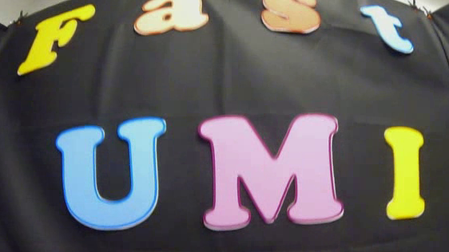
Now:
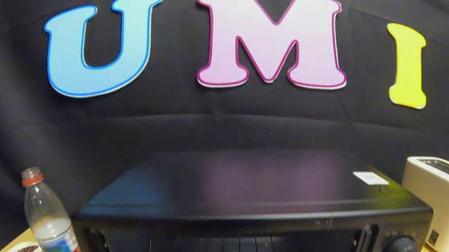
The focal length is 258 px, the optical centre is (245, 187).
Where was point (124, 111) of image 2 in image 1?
[138, 244]
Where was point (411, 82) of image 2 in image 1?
[408, 191]
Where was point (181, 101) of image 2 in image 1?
[190, 239]
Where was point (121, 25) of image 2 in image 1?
[128, 157]
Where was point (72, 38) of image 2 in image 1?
[84, 164]
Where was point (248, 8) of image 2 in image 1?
[247, 141]
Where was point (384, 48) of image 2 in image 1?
[381, 160]
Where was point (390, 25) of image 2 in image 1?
[387, 132]
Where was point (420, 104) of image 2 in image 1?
[418, 211]
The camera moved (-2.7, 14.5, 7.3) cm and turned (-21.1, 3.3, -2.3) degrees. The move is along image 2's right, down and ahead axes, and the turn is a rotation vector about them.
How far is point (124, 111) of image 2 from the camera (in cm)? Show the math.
Match in image 1: (138, 244)
Lens distortion: too large to triangulate
Estimated depth ≈ 54.3 cm
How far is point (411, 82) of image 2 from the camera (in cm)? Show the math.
Match in image 1: (408, 191)
Lens distortion: too large to triangulate
Estimated depth ≈ 57.6 cm
